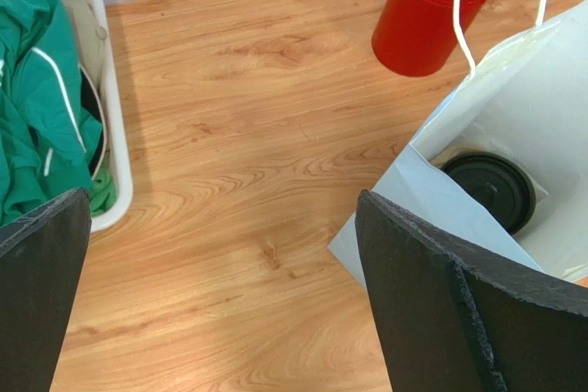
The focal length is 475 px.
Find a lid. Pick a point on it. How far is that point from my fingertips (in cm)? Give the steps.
Where the fingertips would meet: at (221, 203), depth ≈ 14.9 cm
Lid: at (493, 190), depth ≈ 45.0 cm
Forward = object depth - fingertip depth = 45.0 - 14.9 = 30.1 cm
Right of the fingertips ≈ 25.8 cm
Down from the fingertips ≈ 2.7 cm
Straight-line distance = √(forward² + right² + down²) = √(30.1² + 25.8² + 2.7²) = 39.7 cm
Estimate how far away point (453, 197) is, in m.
0.300
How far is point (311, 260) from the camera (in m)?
0.534
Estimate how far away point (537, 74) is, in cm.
43.1
